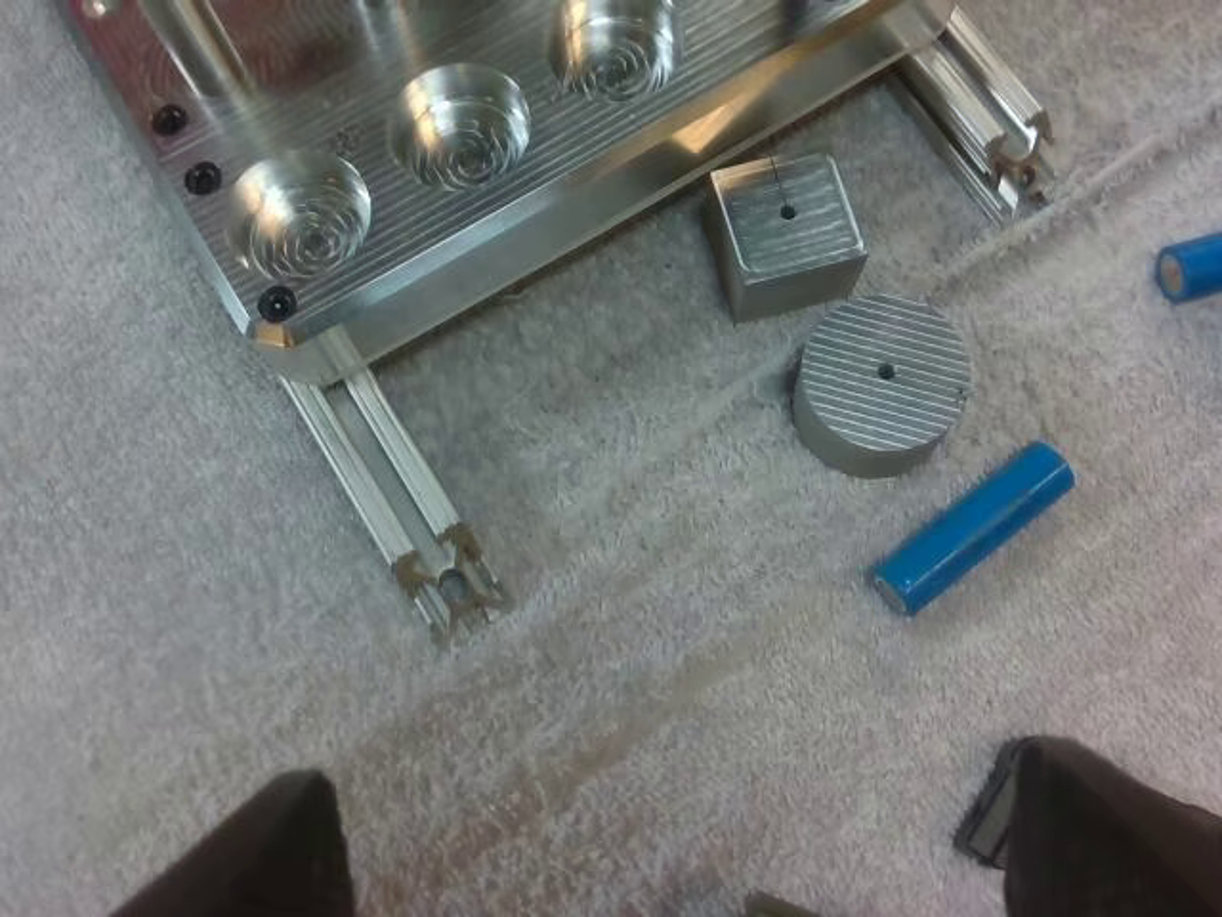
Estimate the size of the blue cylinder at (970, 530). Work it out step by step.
True span ≈ 6.8 cm
Edge pixels: (884, 599), (1062, 458)
Span in pixels = √((1062 - 884)² + (599 - 458)²) = 227 px
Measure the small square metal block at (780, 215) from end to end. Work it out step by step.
True span ≈ 4.6 cm
Edge pixels: (767, 160), (803, 306)
Span in pixels = √((803 - 767)² + (306 - 160)²) = 150 px
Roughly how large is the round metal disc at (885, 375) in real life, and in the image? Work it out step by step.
True span ≈ 5.4 cm
Edge pixels: (863, 475), (902, 300)
Span in pixels = √((902 - 863)² + (475 - 300)²) = 179 px
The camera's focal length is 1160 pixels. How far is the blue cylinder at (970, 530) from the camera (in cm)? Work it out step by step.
Depth = focal length × true span / span in pixels = 1160 × 6.8 / 227 = 34.7 cm
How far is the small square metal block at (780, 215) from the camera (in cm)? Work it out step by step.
Depth = focal length × true span / span in pixels = 1160 × 4.6 / 150 = 35.6 cm
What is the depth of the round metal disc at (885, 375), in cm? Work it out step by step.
Depth = focal length × true span / span in pixels = 1160 × 5.4 / 179 = 35.0 cm
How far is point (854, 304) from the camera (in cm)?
35.0
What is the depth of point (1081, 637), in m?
0.347
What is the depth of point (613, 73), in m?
0.344
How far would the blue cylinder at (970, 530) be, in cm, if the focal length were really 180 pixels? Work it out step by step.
Depth = focal length × true span / span in pixels = 180 × 6.8 / 227 = 5.4 cm
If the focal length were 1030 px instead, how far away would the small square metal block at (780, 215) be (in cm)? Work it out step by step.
Depth = focal length × true span / span in pixels = 1030 × 4.6 / 150 = 31.6 cm
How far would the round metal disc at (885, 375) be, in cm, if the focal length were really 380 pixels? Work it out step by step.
Depth = focal length × true span / span in pixels = 380 × 5.4 / 179 = 11.5 cm
